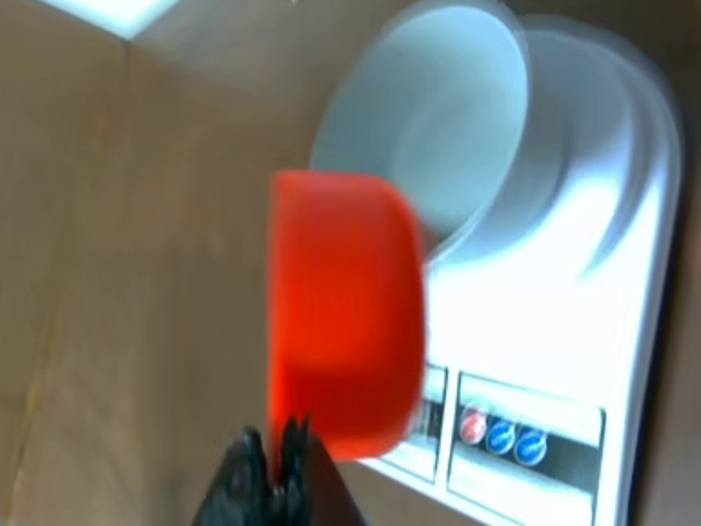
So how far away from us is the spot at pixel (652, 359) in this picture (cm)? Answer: 24.3 centimeters
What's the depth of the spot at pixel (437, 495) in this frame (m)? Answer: 0.281 meters
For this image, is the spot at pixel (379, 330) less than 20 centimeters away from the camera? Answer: yes
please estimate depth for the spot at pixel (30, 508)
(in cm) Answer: 77.4 centimeters
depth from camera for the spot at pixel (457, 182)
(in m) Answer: 0.277 meters
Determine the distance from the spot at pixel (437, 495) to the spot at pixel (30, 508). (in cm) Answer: 73.8 centimeters
